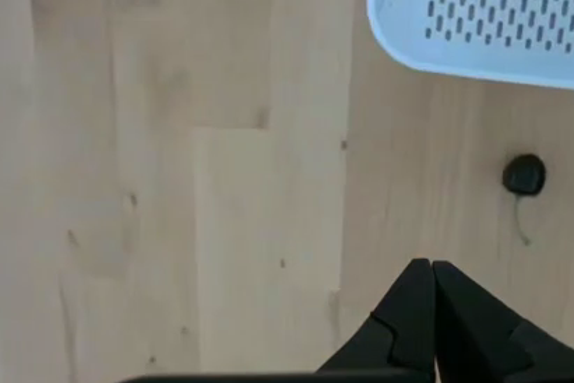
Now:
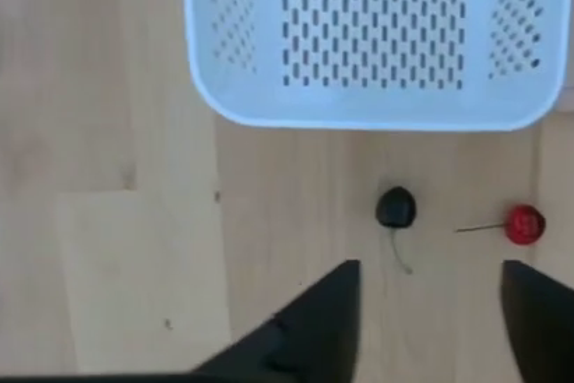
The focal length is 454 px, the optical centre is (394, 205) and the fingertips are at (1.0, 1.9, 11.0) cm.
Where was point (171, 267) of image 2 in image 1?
[291, 210]
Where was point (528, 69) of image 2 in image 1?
out of view
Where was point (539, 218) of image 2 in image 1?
out of view
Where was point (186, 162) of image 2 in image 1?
[318, 108]
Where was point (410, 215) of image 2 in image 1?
[539, 183]
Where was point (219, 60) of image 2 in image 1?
[385, 2]
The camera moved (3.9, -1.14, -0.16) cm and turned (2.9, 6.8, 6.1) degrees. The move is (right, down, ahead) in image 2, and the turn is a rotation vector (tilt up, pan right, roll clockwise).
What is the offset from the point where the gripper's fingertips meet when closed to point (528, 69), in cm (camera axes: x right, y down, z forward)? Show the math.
In image 1: out of view, so can't triangulate
Depth by eye ≈ 20.4 cm
Right of the camera = (x - centre x) × depth / focal length = (528 - 394) × 20.4 / 454 = 6.0 cm
Down from the camera = (y - centre y) × depth / focal length = (69 - 205) × 20.4 / 454 = -6.1 cm
Offset = (right, down, depth) - fingertips = (6.0, -6.1, 20.4) - (1.0, 1.9, 11.0) = (5.0, -8.0, 9.4) cm
Between the fingers? no
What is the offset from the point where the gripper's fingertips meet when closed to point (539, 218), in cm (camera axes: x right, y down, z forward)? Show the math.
In image 1: out of view, so can't triangulate
Depth by eye ≈ 26.4 cm
Right of the camera = (x - centre x) × depth / focal length = (539 - 394) × 26.4 / 454 = 8.4 cm
Down from the camera = (y - centre y) × depth / focal length = (218 - 205) × 26.4 / 454 = 0.8 cm
Offset = (right, down, depth) - fingertips = (8.4, 0.8, 26.4) - (1.0, 1.9, 11.0) = (7.4, -1.1, 15.4) cm
Between the fingers? no
